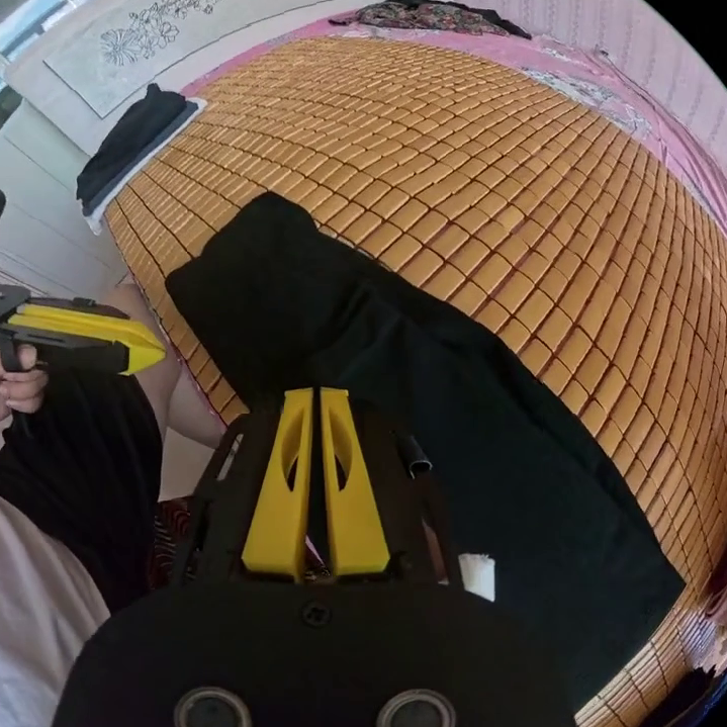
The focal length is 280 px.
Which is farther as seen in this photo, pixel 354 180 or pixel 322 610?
pixel 354 180

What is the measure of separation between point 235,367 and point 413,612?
8.71 inches

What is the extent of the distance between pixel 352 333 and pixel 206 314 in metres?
0.14

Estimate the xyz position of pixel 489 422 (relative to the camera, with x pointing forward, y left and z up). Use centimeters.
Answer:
(18.6, -8.9, -3.8)

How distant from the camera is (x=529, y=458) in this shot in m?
0.17

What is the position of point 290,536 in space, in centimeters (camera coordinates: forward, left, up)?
(5.8, 1.6, -4.1)

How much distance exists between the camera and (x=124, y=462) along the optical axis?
0.21 meters

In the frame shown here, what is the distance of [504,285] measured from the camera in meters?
0.22

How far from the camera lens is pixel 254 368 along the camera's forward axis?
0.717 ft

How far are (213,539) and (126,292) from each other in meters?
0.39

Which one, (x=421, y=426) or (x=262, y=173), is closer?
(x=421, y=426)

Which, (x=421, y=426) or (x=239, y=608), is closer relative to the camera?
(x=239, y=608)

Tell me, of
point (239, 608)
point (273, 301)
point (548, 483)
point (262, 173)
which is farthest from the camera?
point (262, 173)

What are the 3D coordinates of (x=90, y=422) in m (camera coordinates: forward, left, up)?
(0.189, 0.265, -0.052)

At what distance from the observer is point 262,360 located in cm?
21.8

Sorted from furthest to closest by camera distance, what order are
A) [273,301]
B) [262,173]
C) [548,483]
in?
[262,173] → [273,301] → [548,483]

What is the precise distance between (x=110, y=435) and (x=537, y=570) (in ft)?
1.30

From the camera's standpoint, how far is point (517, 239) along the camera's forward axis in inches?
9.10

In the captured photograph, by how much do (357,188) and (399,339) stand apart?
6.68 inches

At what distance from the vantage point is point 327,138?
294mm

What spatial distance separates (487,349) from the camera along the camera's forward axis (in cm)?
20.3

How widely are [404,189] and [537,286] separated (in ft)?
0.49

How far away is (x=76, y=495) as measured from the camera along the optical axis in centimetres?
14.4
